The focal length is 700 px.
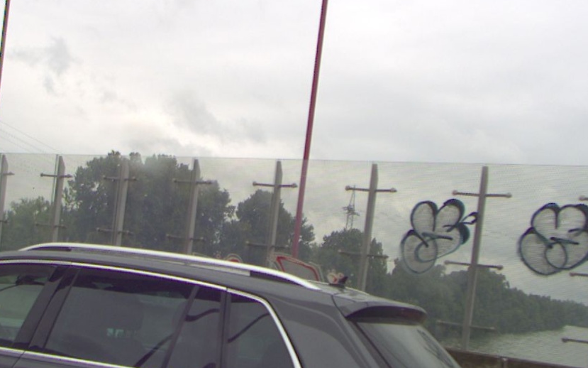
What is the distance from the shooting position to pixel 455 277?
13.0 metres

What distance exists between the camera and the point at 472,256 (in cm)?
1296

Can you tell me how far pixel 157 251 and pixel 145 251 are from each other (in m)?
5.40

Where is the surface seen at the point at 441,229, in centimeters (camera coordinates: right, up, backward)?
(260, -82, -1323)

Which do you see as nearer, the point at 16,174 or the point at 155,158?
the point at 16,174

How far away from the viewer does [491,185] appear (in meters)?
13.2

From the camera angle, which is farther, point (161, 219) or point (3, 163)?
point (161, 219)

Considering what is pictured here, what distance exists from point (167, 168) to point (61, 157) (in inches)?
2335

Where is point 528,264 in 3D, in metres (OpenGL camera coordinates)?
(3.88, -1.36, -12.56)

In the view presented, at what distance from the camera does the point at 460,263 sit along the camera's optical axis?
13.1 metres

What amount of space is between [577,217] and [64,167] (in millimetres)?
11314

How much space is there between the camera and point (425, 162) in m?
13.5

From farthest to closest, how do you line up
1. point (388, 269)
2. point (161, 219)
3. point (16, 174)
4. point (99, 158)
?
point (161, 219), point (99, 158), point (16, 174), point (388, 269)

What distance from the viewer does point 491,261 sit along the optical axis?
41.9 ft

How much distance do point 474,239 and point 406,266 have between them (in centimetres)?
124

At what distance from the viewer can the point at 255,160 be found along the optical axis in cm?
1479

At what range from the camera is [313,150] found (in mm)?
15980

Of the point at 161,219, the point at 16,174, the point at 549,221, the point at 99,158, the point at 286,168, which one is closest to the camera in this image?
the point at 549,221

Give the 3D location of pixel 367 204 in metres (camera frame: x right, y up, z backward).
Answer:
(1.35, -0.41, -13.74)

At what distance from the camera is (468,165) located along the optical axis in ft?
43.1

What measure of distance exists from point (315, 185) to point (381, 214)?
143cm

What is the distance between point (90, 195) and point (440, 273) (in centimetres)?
5849

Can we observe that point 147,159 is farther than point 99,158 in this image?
Yes
